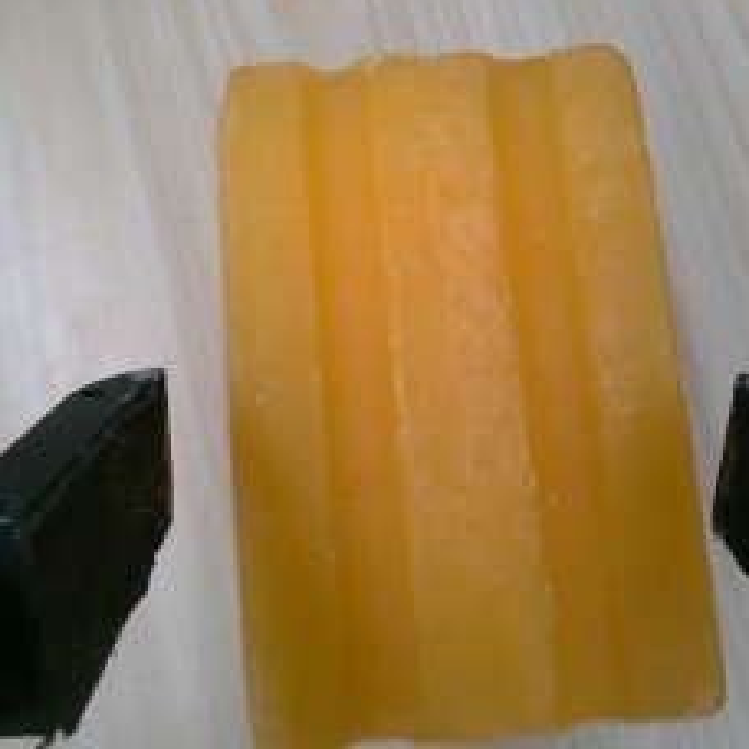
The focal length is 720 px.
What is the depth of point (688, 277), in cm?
20.0
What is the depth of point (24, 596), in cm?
6.5
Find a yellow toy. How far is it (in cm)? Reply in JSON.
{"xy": [468, 389], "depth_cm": 11.0}
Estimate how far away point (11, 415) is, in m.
0.19
